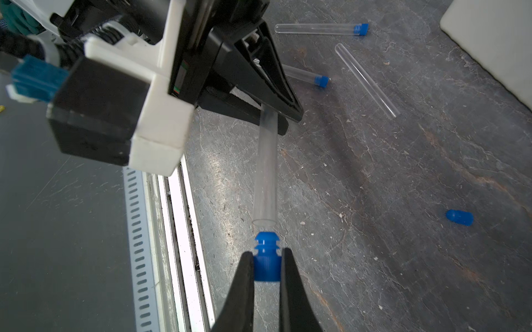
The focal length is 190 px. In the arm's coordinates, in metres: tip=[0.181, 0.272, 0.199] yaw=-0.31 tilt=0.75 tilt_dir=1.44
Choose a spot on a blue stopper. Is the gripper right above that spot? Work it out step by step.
Blue stopper: at (266, 259)
Going straight down, the gripper lands at: (263, 266)
Gap right in the picture ≈ 0.003 m
Gap up in the picture ≈ 0.005 m
Picture right, in the arm's axes = (cos(yaw), sin(yaw)) = (cos(-0.31), sin(-0.31)) = (0.952, -0.305)
Picture up, in the arm's axes = (-sin(yaw), cos(yaw)) = (0.305, 0.952)
Move = gap right × picture right + gap up × picture up = 0.003 × (0.952, -0.305) + 0.005 × (0.305, 0.952) = (0.004, 0.004) m
Target = tip + move = (0.181, 0.272) + (0.004, 0.004) = (0.185, 0.276) m
Length of the move = √(0.004² + 0.004²) = 0.006 m
Lined up (within 0.02 m)? 0.006 < 0.02, so yes
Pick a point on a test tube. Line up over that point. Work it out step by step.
Test tube: at (329, 28)
Going straight down, the gripper lands at: (263, 266)
Gap right in the picture ≈ 0.091 m
Gap up in the picture ≈ 0.334 m
Picture right, in the arm's axes = (cos(yaw), sin(yaw)) = (cos(-0.31), sin(-0.31)) = (0.952, -0.305)
Picture up, in the arm's axes = (-sin(yaw), cos(yaw)) = (0.305, 0.952)
Move = gap right × picture right + gap up × picture up = 0.091 × (0.952, -0.305) + 0.334 × (0.305, 0.952) = (0.189, 0.290) m
Target = tip + move = (0.181, 0.272) + (0.189, 0.290) = (0.370, 0.562) m
Length of the move = √(0.189² + 0.290²) = 0.346 m
Lined up before the move (within 0.02 m)? 0.346 ≥ 0.02, so no
